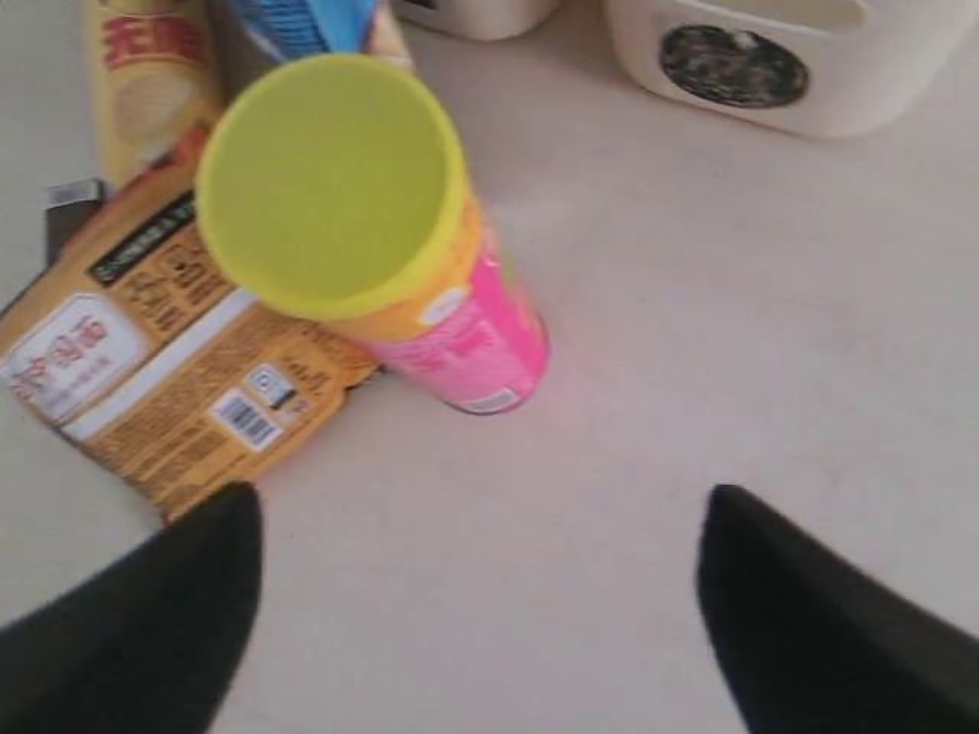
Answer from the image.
how far away is the pink canister @ (400, 260) from the camera in this shot
A: 191 mm
B: 121 mm
=> A
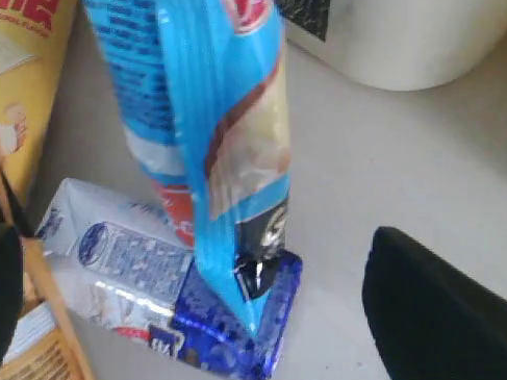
how far away is the blue bag @ (181, 32) from the camera in this shot
A: 233 mm
B: 483 mm
C: 112 mm
=> C
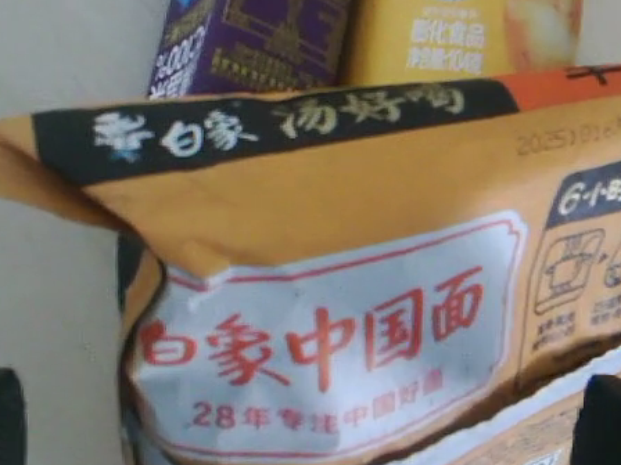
how far away is the dark purple carton @ (255, 8) from the camera in this shot
A: 20 mm
B: 74 mm
C: 140 mm
D: 39 mm
=> C
